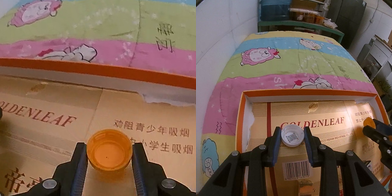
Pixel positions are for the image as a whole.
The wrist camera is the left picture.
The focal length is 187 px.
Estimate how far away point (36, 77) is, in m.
0.197
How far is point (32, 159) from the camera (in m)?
0.146
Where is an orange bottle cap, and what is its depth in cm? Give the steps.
Pixel: (109, 152)
Opposite edges: (109, 129), (109, 172)
Span in the image = 172 - 129 = 43 px
Real span: about 2.9 cm
Depth = focal length * real span / span in the image = 187 * 2.9 / 43 = 12.6 cm
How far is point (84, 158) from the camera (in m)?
0.107
